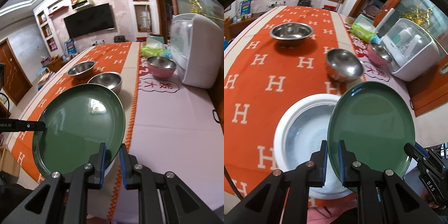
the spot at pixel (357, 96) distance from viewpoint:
156 millimeters
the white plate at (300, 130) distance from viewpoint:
197 millimeters
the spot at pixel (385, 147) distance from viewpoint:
154 millimeters
